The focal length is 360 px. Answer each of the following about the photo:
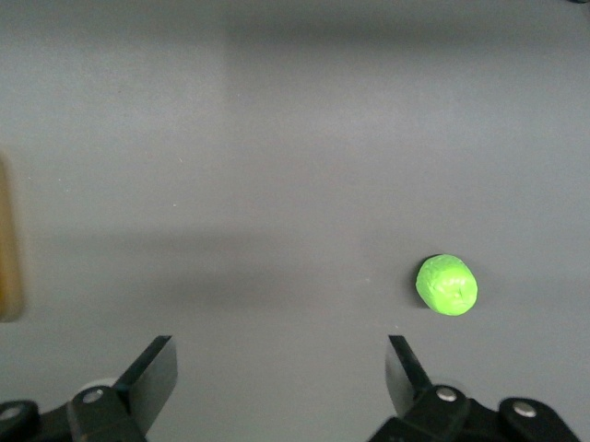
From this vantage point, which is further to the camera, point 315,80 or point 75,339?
point 75,339

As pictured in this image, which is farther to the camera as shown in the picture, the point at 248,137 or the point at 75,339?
the point at 75,339

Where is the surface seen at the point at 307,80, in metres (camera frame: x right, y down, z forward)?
(0.013, -0.182, 0.455)

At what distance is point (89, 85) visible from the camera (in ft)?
1.52

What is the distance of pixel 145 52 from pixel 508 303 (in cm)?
60.6

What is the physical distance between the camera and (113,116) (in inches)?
18.50

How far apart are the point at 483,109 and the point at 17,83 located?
23.94 inches

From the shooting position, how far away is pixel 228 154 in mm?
477

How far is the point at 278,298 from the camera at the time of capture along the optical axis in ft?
1.70

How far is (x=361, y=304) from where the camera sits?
518 mm

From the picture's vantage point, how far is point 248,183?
48.5cm

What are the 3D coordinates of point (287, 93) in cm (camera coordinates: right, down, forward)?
(-1.3, -16.7, 45.9)

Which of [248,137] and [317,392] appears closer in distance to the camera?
[248,137]

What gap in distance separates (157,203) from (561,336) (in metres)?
0.62

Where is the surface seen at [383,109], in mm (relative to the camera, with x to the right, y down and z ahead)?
(111, -147, 461)

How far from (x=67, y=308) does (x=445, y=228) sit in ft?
1.85

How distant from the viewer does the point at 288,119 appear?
0.47m

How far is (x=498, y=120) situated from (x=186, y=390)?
23.51 inches

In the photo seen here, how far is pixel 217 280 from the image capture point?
51.5cm

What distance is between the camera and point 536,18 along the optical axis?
436mm

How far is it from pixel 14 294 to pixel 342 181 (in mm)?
511

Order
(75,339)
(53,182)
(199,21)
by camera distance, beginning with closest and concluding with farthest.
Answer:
(199,21)
(53,182)
(75,339)

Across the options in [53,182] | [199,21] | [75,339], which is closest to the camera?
[199,21]
